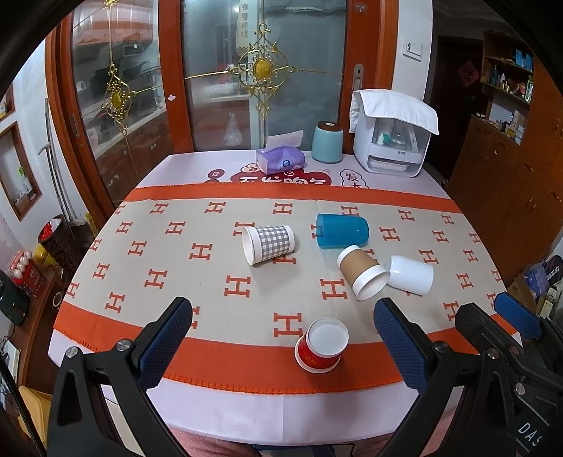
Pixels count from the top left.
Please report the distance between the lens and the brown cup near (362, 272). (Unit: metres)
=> That's 0.329 metres.
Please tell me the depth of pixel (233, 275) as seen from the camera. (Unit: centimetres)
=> Pixel (233, 275) sits about 39.3 centimetres away.
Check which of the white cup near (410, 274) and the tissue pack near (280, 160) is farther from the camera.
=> It would be the tissue pack.
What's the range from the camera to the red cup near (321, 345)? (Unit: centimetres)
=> I'd estimate 23.5 centimetres.
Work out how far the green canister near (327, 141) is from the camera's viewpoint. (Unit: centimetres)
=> It's roughly 66.9 centimetres from the lens.
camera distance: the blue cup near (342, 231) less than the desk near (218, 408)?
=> no
